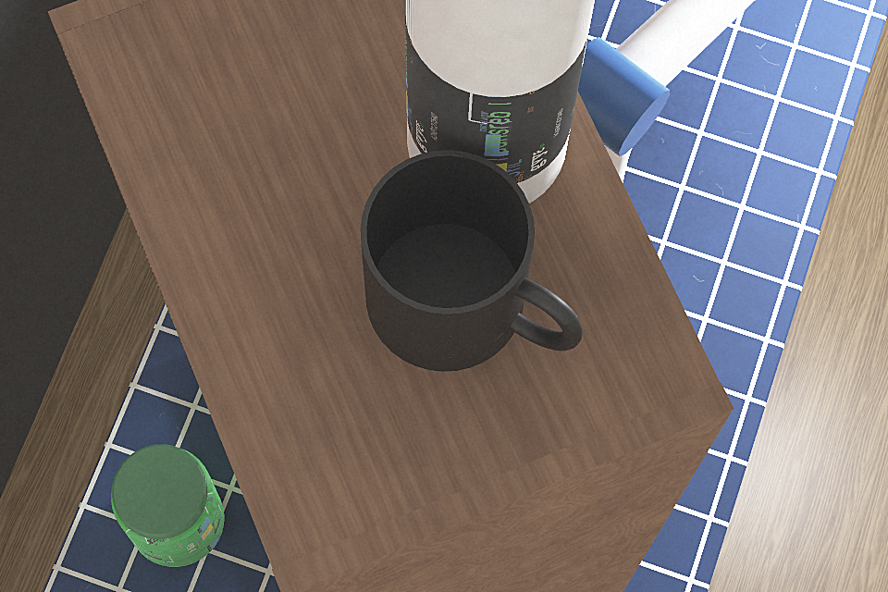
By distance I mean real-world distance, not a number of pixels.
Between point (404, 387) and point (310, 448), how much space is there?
0.194ft

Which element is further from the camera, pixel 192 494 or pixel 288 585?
pixel 192 494

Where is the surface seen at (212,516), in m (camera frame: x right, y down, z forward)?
(-0.191, 0.182, 1.596)

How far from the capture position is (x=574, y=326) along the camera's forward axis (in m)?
0.95

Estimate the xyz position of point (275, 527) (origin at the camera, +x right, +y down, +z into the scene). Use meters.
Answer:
(-0.087, 0.119, 0.995)

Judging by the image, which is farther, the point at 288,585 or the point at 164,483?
the point at 164,483

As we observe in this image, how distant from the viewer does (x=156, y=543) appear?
1.56 meters

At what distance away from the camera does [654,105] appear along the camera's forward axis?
122.0cm

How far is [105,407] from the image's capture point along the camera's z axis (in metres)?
2.63

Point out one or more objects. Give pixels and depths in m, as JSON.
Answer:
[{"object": "mug", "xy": [454, 259], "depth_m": 1.037}]

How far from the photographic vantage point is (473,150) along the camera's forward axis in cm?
96.7

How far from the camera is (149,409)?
1.71 m

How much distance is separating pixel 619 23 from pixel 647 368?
86.2 cm

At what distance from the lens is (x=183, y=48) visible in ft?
3.54

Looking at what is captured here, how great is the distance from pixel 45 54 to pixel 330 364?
49.79 inches

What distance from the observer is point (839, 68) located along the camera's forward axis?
71.63 inches

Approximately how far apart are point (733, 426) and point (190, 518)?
0.49 m

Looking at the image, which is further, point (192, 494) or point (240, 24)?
point (192, 494)
